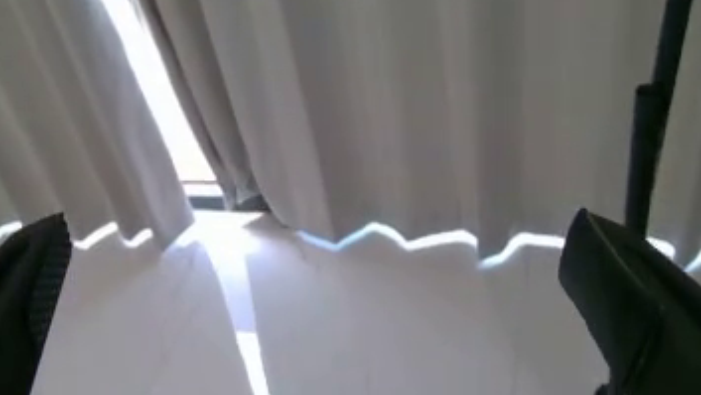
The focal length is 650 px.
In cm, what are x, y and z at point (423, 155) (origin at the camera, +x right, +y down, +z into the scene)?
(17.3, -9.7, 161.7)

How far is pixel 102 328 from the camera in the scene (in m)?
1.627

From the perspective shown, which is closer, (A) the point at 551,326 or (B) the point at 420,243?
(A) the point at 551,326

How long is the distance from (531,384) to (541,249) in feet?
1.325

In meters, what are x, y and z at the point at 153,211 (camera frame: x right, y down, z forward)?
(-0.563, 0.040, 1.810)

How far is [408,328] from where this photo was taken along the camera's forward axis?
1487 millimetres

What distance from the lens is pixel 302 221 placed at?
1811 mm

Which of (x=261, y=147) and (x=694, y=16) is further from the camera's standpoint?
(x=261, y=147)

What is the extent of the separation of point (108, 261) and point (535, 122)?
122.3cm

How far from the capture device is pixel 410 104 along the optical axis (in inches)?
60.79

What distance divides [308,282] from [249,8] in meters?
0.676

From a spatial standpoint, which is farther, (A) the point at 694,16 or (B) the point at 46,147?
(B) the point at 46,147

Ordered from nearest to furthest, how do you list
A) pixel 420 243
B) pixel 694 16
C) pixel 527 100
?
1. pixel 694 16
2. pixel 527 100
3. pixel 420 243

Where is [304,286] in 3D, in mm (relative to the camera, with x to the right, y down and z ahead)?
(-117, 229, 1640)

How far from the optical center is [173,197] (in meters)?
1.851

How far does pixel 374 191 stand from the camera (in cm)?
174.0

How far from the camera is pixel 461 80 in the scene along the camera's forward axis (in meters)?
1.471

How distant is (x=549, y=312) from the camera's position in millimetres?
1465

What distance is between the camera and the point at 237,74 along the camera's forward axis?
62.84 inches

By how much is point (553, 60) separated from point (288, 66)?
1.869 ft

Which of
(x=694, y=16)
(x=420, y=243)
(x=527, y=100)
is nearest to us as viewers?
(x=694, y=16)

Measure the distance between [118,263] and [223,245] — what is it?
0.324 meters

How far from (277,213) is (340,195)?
0.217 meters
